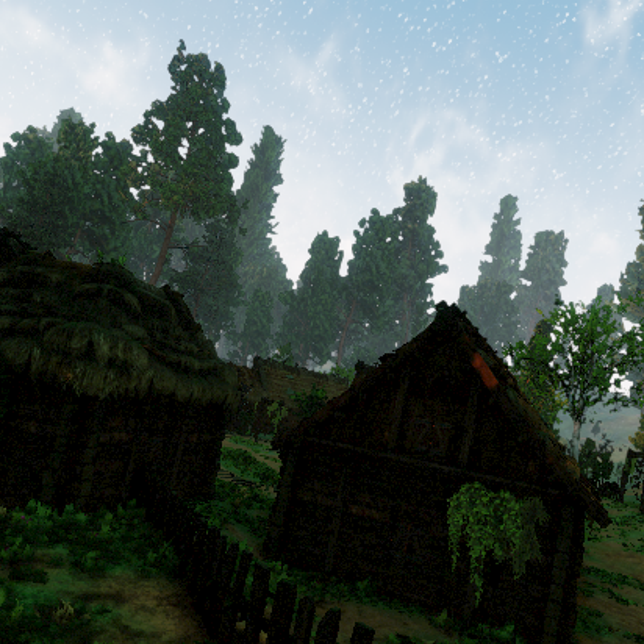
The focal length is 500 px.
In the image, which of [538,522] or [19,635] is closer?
[19,635]

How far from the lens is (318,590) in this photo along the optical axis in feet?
39.5

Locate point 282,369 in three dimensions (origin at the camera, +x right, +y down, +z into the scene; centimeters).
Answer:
(-427, 587, 5896)

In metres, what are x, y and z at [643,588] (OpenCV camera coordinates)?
(12.32, 10.23, 16.76)

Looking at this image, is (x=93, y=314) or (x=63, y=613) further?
(x=93, y=314)

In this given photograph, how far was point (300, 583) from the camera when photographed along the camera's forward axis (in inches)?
485

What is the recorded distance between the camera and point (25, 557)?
802 cm

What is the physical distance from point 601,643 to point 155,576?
1090 centimetres

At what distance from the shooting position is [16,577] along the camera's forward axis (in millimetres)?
7390

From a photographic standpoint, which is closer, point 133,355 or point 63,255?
point 133,355

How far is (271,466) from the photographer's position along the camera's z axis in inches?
1176

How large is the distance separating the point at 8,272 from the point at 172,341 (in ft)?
14.9

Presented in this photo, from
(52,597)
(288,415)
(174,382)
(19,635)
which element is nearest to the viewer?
(19,635)

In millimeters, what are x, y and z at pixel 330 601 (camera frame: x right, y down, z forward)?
(232, 6811, 11559)

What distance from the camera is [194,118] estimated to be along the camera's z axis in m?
87.2

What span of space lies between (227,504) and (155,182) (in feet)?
242

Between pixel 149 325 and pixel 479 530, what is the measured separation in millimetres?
10414

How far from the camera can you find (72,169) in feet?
279

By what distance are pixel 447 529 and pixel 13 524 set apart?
30.4 ft

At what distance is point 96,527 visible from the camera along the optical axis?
10477 millimetres

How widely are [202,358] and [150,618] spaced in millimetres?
10197

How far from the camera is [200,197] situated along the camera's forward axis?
81113mm

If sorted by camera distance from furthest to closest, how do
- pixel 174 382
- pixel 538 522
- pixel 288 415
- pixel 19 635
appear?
pixel 288 415, pixel 174 382, pixel 538 522, pixel 19 635
